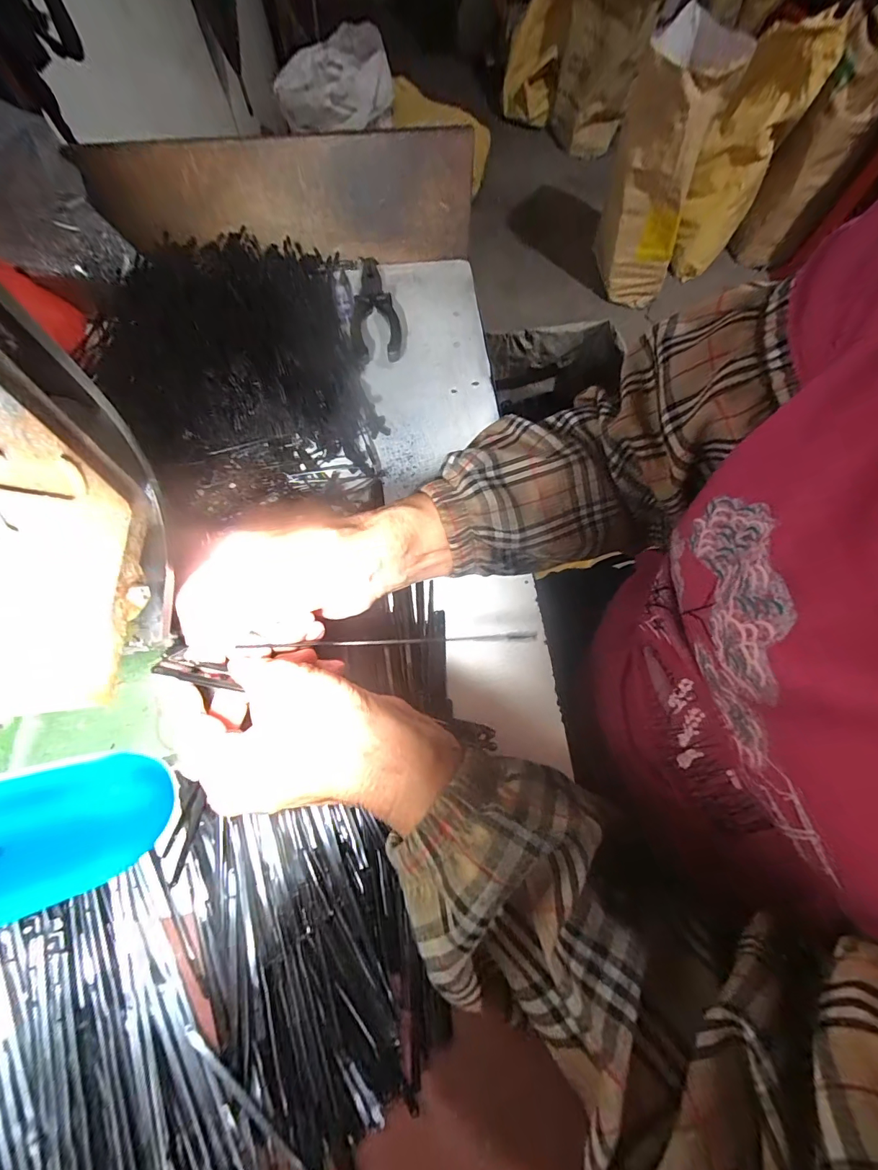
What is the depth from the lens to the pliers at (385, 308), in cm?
46.5
